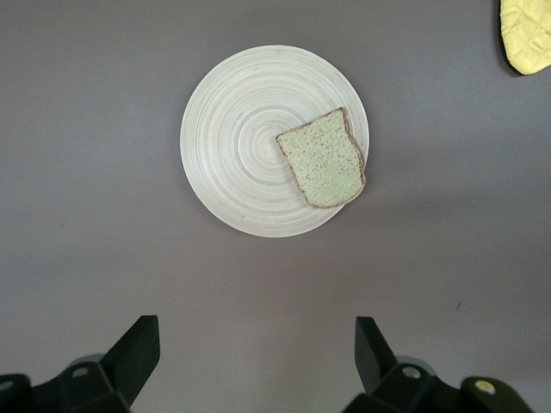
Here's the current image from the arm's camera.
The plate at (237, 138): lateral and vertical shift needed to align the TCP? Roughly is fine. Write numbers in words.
Left by six centimetres, up by fifteen centimetres.
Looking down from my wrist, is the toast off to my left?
No.
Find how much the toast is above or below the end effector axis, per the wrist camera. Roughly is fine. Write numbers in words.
Up by eleven centimetres.
